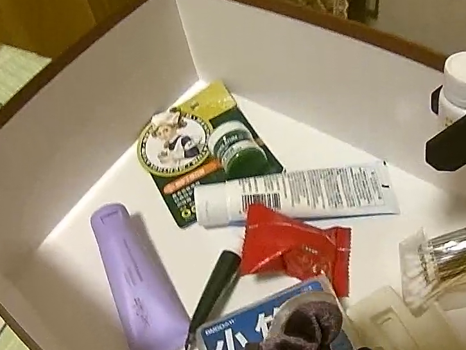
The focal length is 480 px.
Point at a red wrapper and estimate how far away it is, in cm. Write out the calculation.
Location: (276, 244)
Endpoints: (244, 237), (349, 262)
Span in pixels = √((349 - 244)² + (262 - 237)²) = 108 px
Real span ≈ 7.1 cm
Distance = focal length × real span / span in pixels = 480 × 7.1 / 108 = 31.6 cm
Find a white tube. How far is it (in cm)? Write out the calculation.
Location: (355, 188)
Endpoints: (195, 202), (392, 187)
Span in pixels = √((392 - 195)² + (202 - 187)²) = 198 px
Real span ≈ 14.0 cm
Distance = focal length × real span / span in pixels = 480 × 14.0 / 198 = 33.9 cm
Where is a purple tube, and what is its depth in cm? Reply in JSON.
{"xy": [152, 314], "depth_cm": 29.4}
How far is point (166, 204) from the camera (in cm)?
34.8
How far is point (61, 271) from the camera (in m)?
0.328
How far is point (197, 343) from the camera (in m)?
0.267
